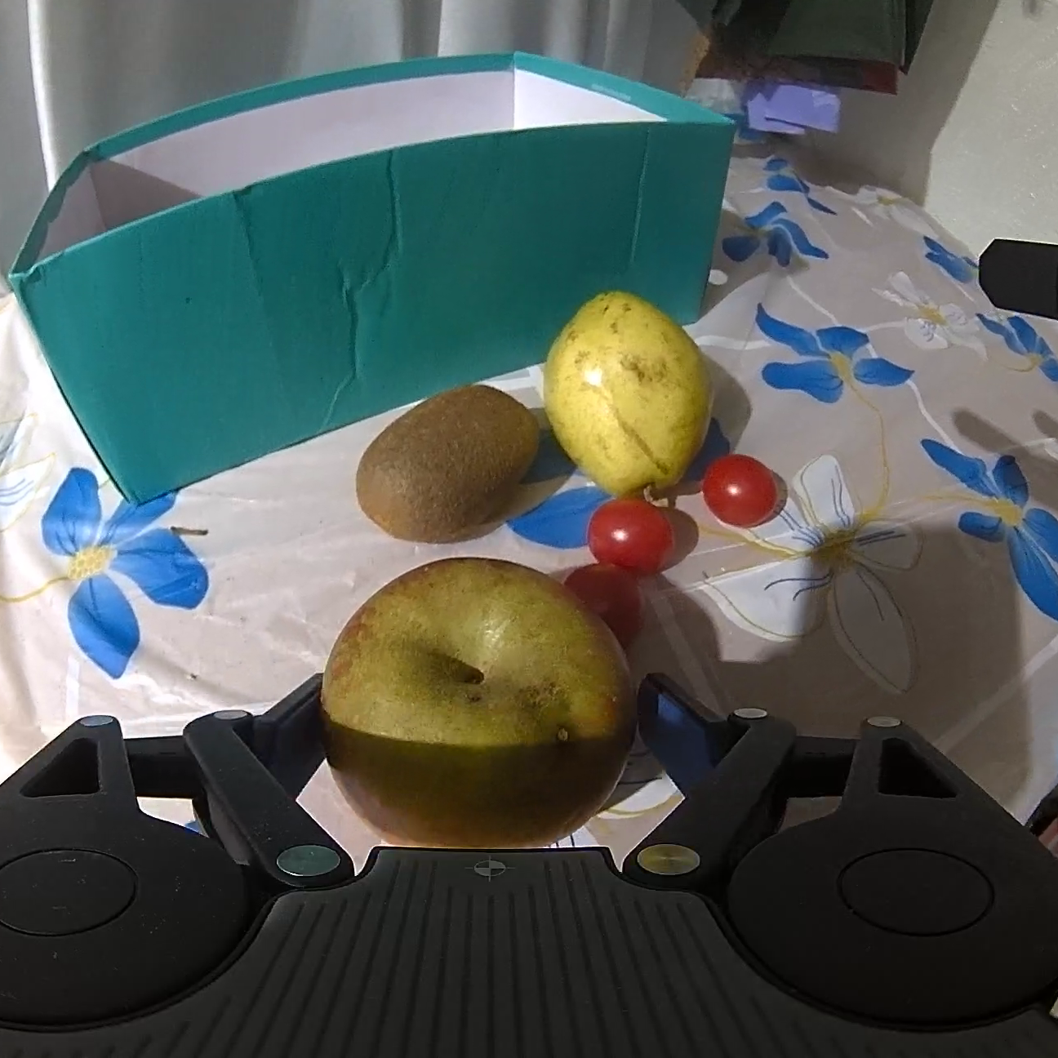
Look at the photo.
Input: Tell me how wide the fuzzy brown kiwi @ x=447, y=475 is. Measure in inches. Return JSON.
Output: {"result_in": 1.9}
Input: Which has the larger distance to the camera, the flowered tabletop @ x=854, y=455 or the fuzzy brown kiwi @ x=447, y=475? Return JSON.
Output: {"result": "flowered tabletop"}
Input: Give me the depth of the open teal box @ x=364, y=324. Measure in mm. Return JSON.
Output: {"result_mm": 206}
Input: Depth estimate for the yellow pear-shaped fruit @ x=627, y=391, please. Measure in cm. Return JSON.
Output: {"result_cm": 18.3}
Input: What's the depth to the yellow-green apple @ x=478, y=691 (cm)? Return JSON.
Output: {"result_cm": 10.8}
